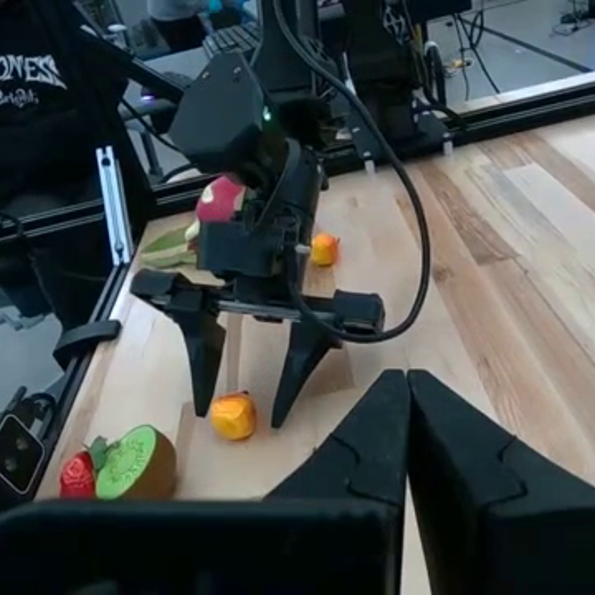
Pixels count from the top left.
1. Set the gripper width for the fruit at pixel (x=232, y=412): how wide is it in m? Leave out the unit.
0.030
